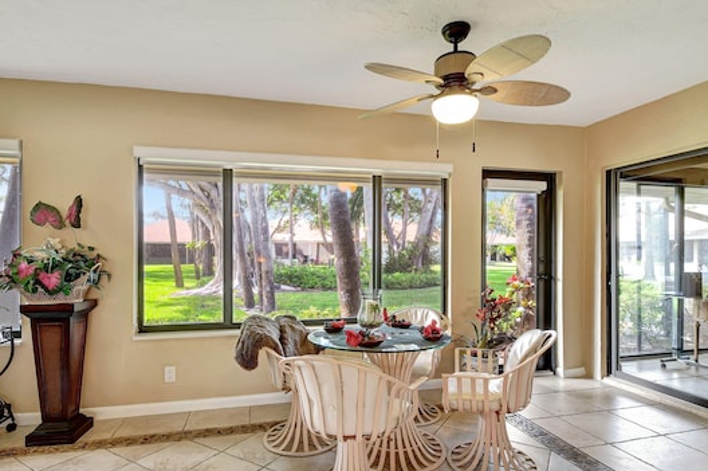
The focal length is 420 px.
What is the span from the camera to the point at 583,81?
3273mm

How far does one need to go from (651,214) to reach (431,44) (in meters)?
2.88

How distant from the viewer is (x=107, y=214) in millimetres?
3364

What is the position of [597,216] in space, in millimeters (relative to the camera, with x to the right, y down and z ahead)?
(2479, -187, 4309)

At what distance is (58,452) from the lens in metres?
2.74

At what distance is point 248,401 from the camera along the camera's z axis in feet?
11.8

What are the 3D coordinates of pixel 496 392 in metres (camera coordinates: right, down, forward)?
(0.83, 0.91, 2.42)

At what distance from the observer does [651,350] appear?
410cm

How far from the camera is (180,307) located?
11.9ft

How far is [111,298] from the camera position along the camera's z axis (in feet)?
11.0

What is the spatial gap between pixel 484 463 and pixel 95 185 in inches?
135

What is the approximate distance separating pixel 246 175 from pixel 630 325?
4.02 m

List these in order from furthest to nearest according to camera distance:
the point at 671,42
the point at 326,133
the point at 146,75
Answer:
the point at 326,133
the point at 146,75
the point at 671,42

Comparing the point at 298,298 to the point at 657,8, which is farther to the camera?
the point at 298,298

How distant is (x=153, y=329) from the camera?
3524 mm

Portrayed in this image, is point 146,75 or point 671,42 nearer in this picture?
point 671,42

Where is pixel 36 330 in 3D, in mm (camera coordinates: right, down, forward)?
(-2193, 661, 2898)

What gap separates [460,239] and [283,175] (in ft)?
5.90

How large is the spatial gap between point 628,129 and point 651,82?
28.6 inches

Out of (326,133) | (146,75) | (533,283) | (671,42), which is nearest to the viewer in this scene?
(671,42)

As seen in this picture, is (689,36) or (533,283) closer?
(689,36)

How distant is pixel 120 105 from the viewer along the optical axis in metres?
3.41

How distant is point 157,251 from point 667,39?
395 centimetres
